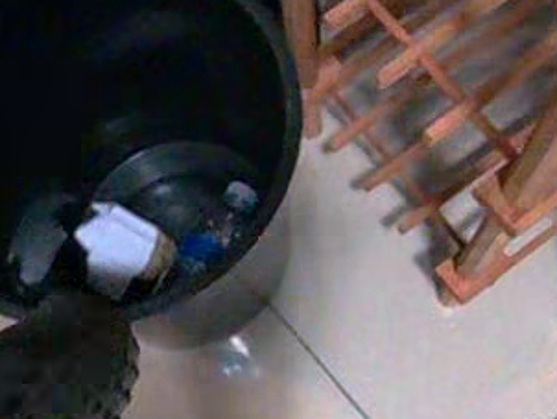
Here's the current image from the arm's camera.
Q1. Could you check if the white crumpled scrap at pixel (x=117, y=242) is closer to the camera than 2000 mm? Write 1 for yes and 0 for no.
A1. 1

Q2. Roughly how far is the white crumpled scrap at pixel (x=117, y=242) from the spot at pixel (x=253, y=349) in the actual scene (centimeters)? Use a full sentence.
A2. Going straight from the white crumpled scrap at pixel (x=117, y=242) to the spot at pixel (x=253, y=349) covers 15.6 cm.

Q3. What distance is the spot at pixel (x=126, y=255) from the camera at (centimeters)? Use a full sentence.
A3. The z-distance from the camera to the spot at pixel (x=126, y=255) is 66.8 cm.

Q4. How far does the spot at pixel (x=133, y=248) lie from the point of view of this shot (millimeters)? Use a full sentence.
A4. Relative to the camera, the spot at pixel (x=133, y=248) sits at a depth of 670 mm.

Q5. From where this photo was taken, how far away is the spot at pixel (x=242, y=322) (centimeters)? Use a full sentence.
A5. In camera coordinates, the spot at pixel (x=242, y=322) has a depth of 64.5 cm.

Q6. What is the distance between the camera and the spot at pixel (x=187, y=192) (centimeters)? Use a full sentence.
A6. From the lens, the spot at pixel (x=187, y=192) is about 70.4 cm away.

